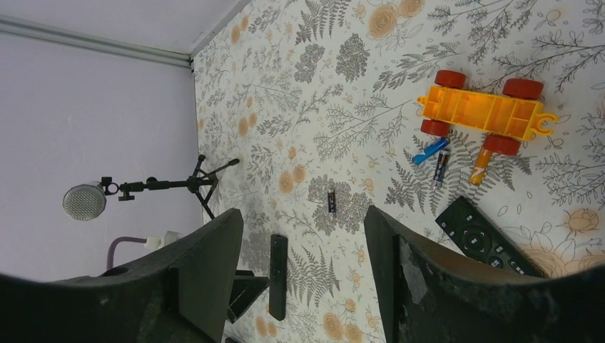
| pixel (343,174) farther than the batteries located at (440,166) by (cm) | 11.5 |
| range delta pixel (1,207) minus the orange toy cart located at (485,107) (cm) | 37.4 |
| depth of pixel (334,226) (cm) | 45.2 |
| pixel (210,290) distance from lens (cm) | 9.9 |
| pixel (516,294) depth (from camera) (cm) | 4.4 |
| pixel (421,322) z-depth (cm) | 7.7 |
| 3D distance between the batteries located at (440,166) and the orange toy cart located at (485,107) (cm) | 7.3 |
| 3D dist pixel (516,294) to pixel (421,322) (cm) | 3.8 |
